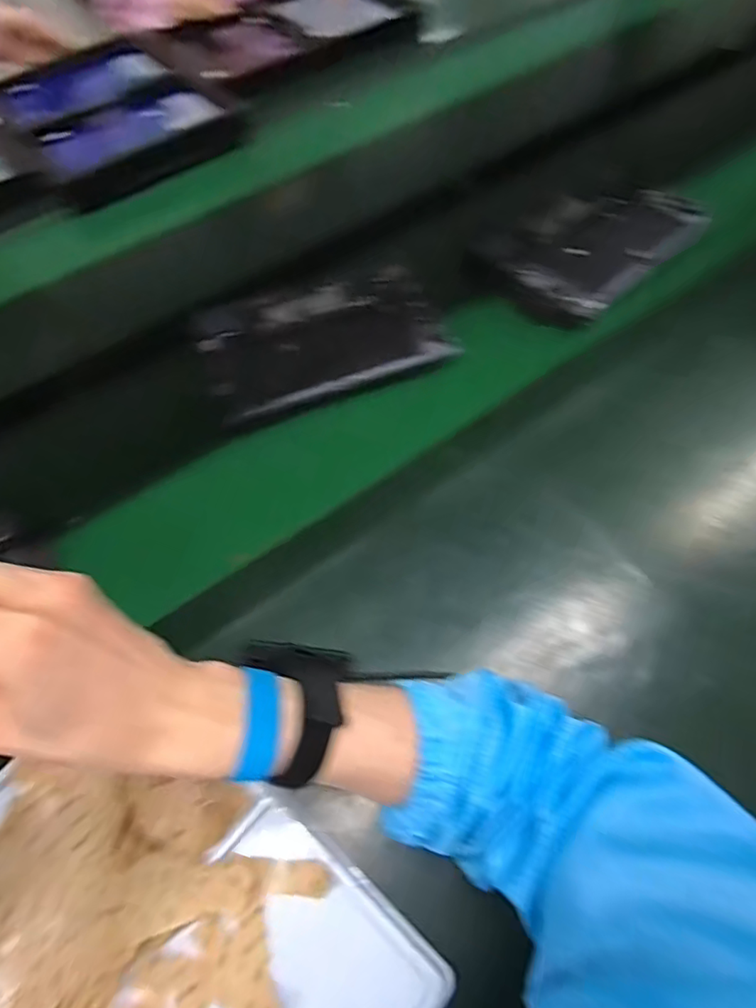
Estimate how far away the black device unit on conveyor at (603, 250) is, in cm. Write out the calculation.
Edge pixels: (524, 313), (676, 194)
Real span ≈ 23.6 cm
Span in the image = sqrt((676 - 524)^2 + (313 - 194)^2) = 193 px
Focal length ≈ 560 px
Distance = focal length * real span / span in the image = 560 * 23.6 / 193 = 68.5 cm
